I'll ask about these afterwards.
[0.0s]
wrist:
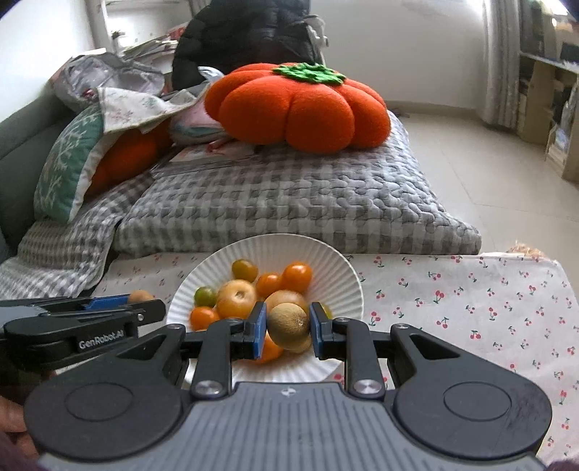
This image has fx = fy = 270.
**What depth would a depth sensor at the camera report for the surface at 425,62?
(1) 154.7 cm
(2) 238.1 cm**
(1)

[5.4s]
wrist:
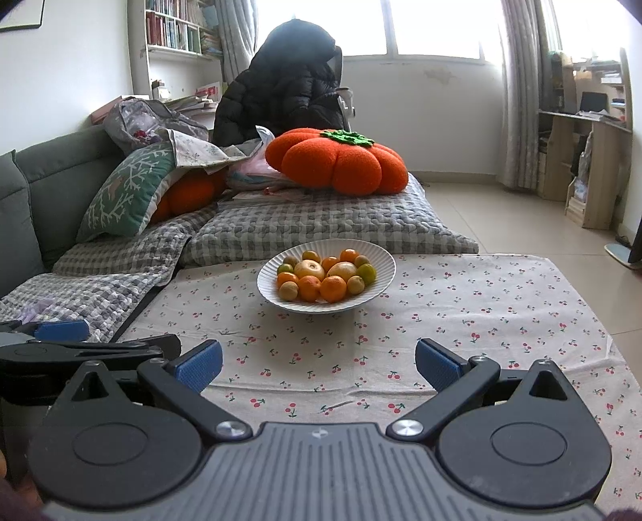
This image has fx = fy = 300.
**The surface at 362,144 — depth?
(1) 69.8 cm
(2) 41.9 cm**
(1)

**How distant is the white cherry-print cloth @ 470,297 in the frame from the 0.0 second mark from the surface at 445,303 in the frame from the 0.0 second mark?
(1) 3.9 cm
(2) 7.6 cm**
(1)

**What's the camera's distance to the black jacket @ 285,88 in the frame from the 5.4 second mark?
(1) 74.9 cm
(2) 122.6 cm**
(2)

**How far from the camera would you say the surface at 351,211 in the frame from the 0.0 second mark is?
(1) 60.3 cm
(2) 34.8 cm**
(2)

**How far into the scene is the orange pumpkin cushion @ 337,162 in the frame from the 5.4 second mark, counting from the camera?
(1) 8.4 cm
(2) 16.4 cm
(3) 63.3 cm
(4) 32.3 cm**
(3)

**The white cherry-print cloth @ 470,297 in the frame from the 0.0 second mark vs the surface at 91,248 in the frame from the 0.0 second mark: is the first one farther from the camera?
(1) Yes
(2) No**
(2)

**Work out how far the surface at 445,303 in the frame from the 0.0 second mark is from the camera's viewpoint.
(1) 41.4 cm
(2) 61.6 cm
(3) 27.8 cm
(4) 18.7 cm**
(3)

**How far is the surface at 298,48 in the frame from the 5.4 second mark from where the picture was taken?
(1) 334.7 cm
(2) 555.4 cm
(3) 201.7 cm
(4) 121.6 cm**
(4)

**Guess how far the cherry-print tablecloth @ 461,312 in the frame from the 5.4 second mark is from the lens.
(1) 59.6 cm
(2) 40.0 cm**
(2)

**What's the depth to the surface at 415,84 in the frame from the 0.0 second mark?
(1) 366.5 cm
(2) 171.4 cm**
(2)

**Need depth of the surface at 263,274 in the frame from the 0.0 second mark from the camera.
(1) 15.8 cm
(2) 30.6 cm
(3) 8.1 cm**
(2)

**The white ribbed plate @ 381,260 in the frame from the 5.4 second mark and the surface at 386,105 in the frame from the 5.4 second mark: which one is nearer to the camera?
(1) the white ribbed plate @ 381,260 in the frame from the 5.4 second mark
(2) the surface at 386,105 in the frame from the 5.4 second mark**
(1)

